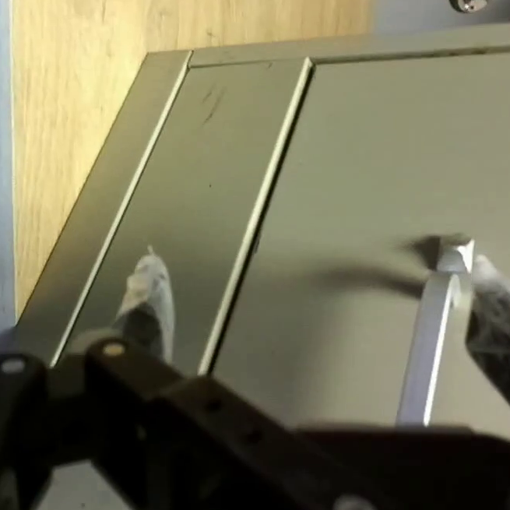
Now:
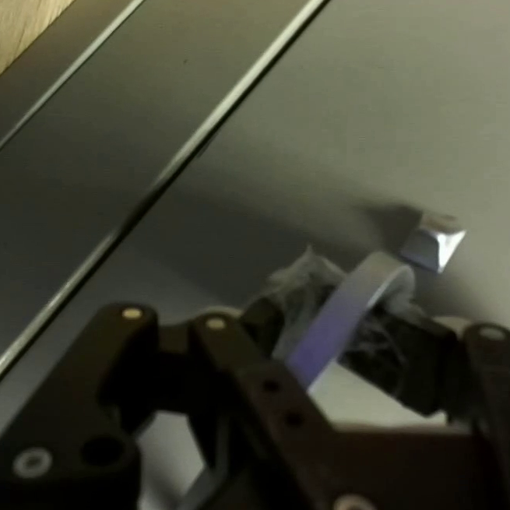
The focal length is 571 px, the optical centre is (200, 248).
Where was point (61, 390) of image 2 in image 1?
on the gripper
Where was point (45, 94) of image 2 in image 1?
[104, 246]
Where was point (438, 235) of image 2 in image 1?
[458, 248]
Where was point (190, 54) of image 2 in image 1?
[210, 180]
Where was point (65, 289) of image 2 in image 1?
hidden
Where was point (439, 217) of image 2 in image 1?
[451, 236]
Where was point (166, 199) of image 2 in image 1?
[245, 292]
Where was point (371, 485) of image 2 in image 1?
on the gripper
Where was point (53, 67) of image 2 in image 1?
[100, 224]
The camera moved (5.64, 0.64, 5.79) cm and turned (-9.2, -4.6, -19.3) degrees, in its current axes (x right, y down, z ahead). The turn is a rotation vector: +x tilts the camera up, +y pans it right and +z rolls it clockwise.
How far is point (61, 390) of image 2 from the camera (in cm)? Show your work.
In image 1: it moves with the camera, so can't triangulate
Estimated depth ≈ 10.2 cm
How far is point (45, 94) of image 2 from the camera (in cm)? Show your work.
In image 1: (104, 246)
Lens distortion: small
With the camera's turn undone = (104, 246) rotated by (9.2, 4.6, 19.3) degrees = (170, 131)
Disparity in x = 170 − 45 = 125 px
Pixels from centre = 170 − 200 = -30 px
Depth = (focal length × move right − pixels from centre × move ahead) ÷ disparity = (571 × 5.64 − (-30) × 5.79) ÷ 125 = (3220.44 − (-173.7)) ÷ 125 = 3394.14 ÷ 125 = 27.2 cm
